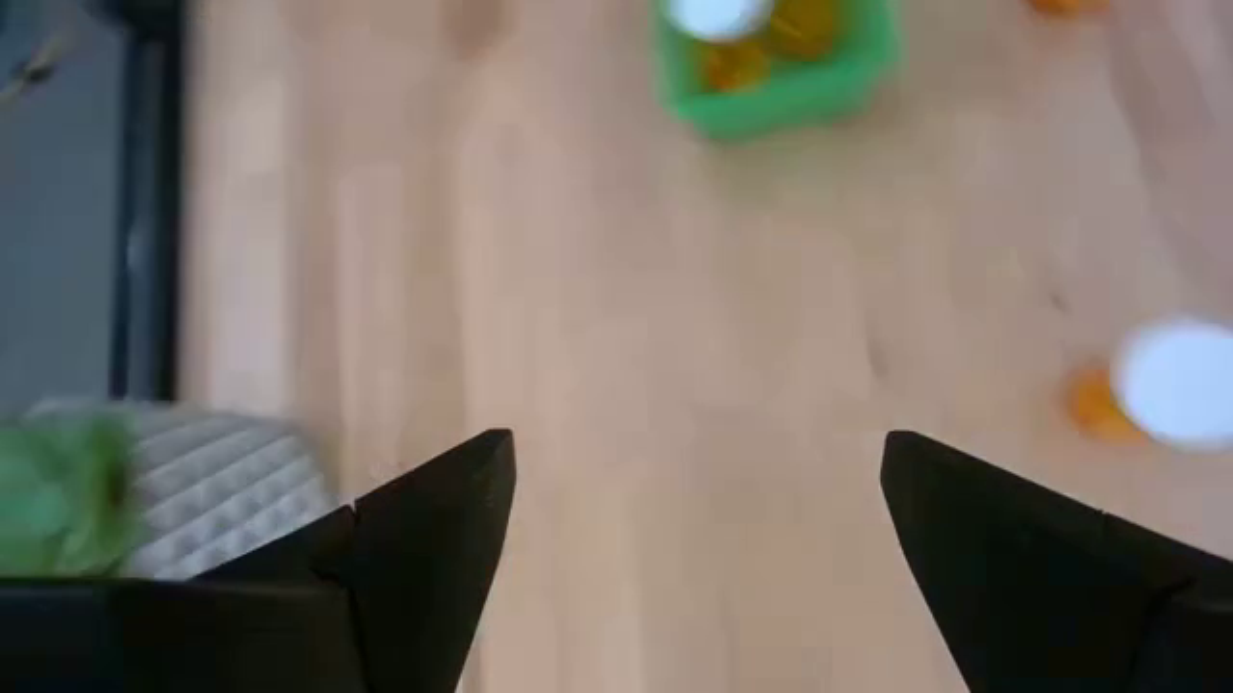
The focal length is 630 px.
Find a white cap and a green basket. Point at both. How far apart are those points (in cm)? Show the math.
White cap: at (1176, 359), depth ≈ 23.4 cm
Green basket: at (812, 93), depth ≈ 31.4 cm
Difference across the image ≈ 17.6 cm
Depth difference = 31.4 - 23.4 = 8.0 cm
Distance = √(difference across the image² + depth difference²) = √(17.6² + 8.0²) = 19.3 cm
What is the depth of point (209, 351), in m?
0.455
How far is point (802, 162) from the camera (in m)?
0.359
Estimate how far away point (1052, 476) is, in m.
0.294
